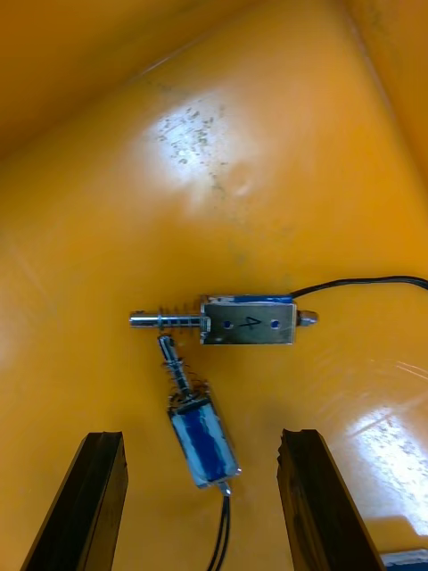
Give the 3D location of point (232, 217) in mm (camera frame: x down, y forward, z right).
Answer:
(-20, 120, 9)

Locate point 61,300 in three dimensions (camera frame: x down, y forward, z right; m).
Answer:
(0.008, 0.121, -0.050)

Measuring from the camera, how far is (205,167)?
0.385 ft

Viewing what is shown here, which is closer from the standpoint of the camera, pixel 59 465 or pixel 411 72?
pixel 411 72

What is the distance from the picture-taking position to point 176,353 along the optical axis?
121 mm

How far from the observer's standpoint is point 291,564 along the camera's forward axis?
5.57 inches

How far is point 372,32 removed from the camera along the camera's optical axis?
0.109 meters

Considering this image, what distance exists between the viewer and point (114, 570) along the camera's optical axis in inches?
5.43

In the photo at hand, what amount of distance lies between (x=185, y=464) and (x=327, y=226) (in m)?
0.103

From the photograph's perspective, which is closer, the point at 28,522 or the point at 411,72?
the point at 411,72

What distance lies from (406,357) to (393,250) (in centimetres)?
4.1

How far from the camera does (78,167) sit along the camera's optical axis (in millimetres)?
116

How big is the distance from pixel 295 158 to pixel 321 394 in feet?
0.284

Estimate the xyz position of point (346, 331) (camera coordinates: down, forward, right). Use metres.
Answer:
(0.020, 0.128, 0.052)

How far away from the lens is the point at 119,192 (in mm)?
117

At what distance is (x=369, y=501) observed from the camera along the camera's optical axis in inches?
5.48

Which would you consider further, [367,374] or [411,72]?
[367,374]

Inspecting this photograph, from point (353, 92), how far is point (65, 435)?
158 millimetres

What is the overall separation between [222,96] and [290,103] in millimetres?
23

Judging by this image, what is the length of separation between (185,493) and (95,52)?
0.152m

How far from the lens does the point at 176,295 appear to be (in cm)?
12.3
